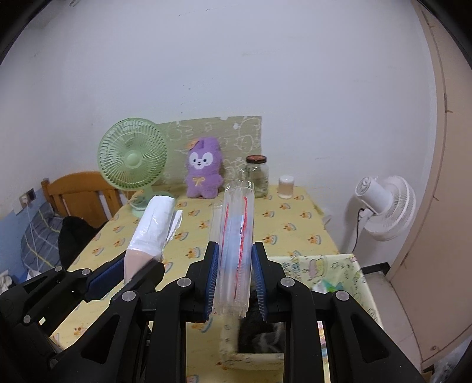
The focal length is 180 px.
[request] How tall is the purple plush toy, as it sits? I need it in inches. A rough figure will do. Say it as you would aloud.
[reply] seven inches
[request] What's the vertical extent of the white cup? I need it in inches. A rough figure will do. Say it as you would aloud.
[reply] three inches
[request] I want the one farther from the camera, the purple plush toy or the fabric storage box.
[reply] the purple plush toy
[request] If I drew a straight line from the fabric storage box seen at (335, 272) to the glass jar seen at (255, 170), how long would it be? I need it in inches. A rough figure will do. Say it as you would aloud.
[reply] seventeen inches
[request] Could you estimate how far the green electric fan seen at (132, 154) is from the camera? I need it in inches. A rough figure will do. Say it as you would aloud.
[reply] sixteen inches
